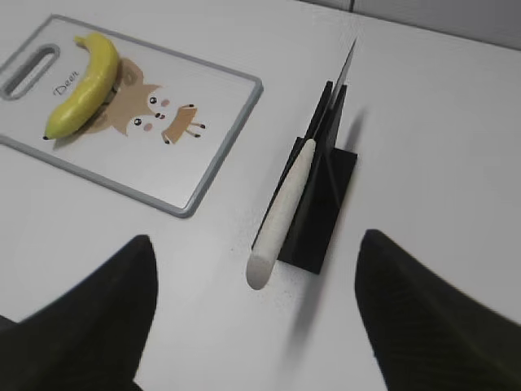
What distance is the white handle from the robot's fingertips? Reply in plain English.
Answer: About 17.3 cm straight-line.
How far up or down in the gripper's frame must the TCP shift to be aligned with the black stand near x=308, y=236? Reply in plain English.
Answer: You'd move 16.6 cm down.
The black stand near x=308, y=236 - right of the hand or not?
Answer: Yes
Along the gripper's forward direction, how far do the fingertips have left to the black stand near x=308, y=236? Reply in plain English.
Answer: 27.5 cm.
